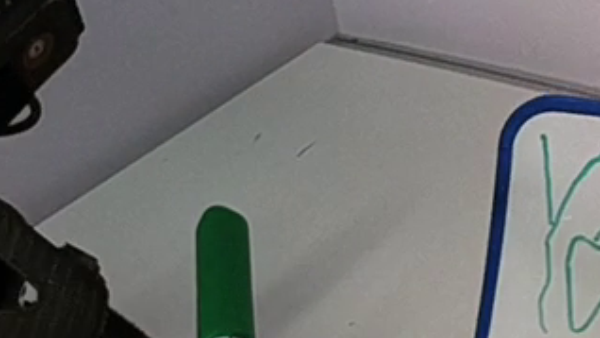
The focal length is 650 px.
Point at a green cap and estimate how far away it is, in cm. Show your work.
Pixel: (223, 238)
Edge pixels: (196, 280), (249, 278)
Apparent span = √((249 − 196)² + (280 − 278)²) = 53 px
True span ≈ 1.1 cm
Depth = focal length × true span / apparent span = 650 × 1.1 / 53 = 13.5 cm
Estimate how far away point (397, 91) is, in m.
0.671
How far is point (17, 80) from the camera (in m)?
0.216
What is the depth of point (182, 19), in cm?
70.3
